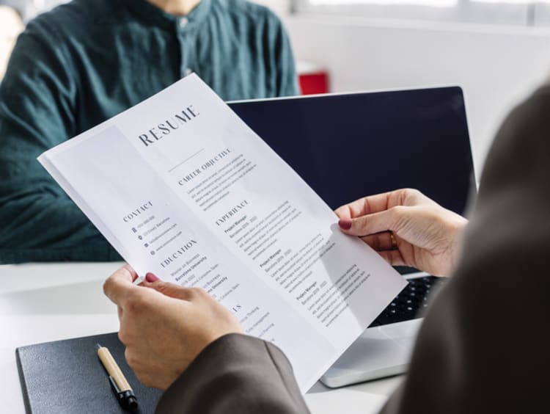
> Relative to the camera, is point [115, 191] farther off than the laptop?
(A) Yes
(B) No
B
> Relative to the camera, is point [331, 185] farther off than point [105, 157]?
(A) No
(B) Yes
B
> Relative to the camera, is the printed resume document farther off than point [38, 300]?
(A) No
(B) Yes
A
